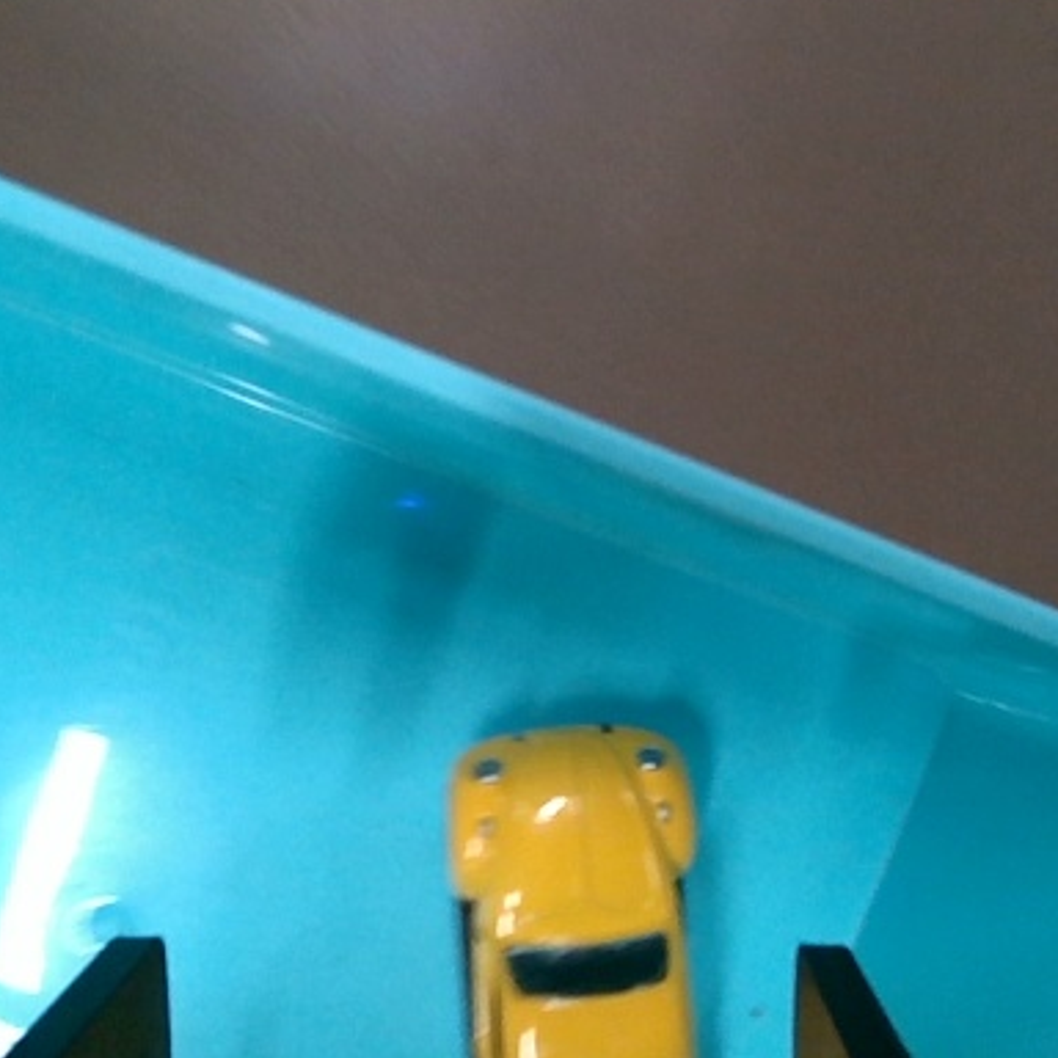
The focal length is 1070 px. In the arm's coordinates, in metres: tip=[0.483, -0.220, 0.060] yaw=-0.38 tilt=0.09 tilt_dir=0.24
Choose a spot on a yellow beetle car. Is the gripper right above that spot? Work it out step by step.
Yellow beetle car: at (577, 973)
Spot straight below the gripper: (489, 878)
Gap right in the picture: about 0.017 m
Gap up in the picture: about -0.018 m
Picture right, in the arm's axes = (cos(yaw), sin(yaw)) = (cos(-0.38), sin(-0.38)) = (0.929, -0.371)
Picture up, in the arm's axes = (-sin(yaw), cos(yaw)) = (0.371, 0.929)
Move = gap right * picture right + gap up * picture up = 0.017 * (0.929, -0.371) + (-0.018) * (0.371, 0.929) = (0.009, -0.023) m
Goal = tip + move = (0.483, -0.220) + (0.009, -0.023) = (0.492, -0.243) m
Length of the move = sqrt(0.009^2 + (-0.023)^2) = 0.025 m
Lined up (within 0.02 m)? 0.025 >= 0.02, so no
